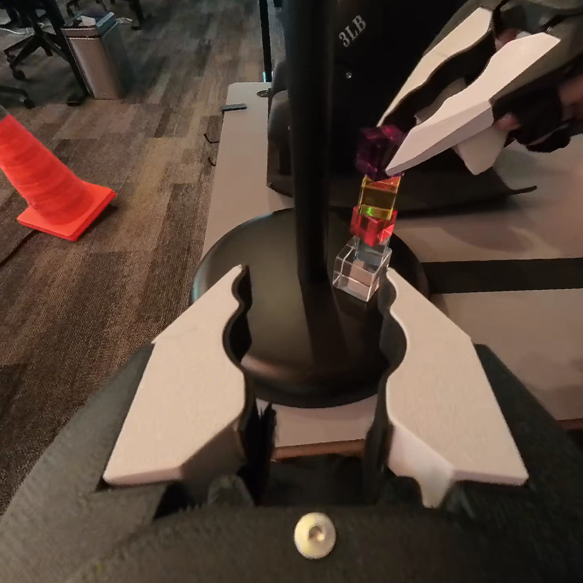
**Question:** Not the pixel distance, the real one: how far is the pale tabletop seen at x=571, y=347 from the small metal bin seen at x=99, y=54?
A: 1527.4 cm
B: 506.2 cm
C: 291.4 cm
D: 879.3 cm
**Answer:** C: 291.4 cm

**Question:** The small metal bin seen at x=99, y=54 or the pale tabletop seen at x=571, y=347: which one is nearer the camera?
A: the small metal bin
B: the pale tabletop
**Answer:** B: the pale tabletop

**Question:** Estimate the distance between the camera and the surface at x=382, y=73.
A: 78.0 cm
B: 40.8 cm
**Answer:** B: 40.8 cm

